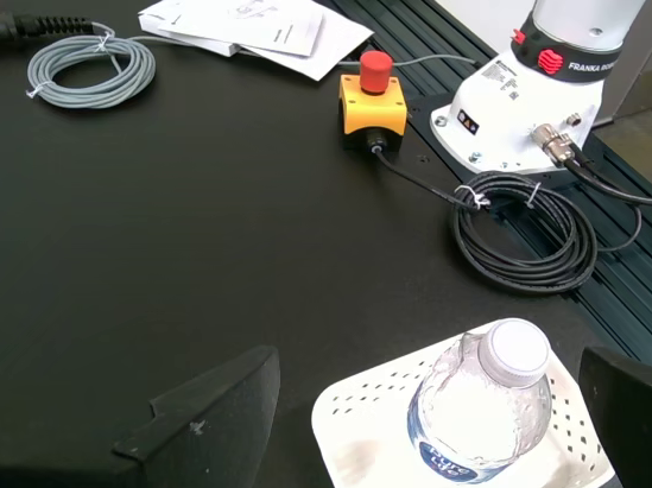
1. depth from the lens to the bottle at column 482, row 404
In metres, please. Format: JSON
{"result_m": 0.207}
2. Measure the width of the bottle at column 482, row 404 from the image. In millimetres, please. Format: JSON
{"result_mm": 61}
